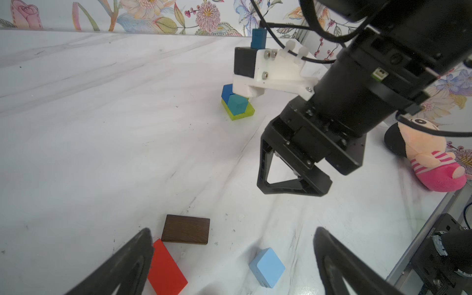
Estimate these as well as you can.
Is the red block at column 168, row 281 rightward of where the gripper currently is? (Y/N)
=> N
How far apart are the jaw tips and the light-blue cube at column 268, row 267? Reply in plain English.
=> Distance from the claw tips to the light-blue cube at column 268, row 267 is estimated at 15.7 cm.
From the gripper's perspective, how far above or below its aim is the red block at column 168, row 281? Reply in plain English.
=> In the tool frame, the up-or-down offset from the tool line to the red block at column 168, row 281 is 13.1 cm down.
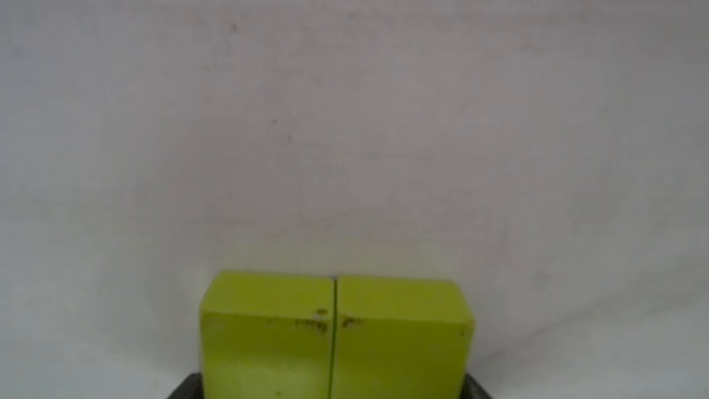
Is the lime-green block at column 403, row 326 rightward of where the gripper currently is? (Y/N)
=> Y
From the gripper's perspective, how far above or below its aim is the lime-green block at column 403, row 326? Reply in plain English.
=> In the tool frame, the up-or-down offset from the tool line to the lime-green block at column 403, row 326 is 3.3 cm up.
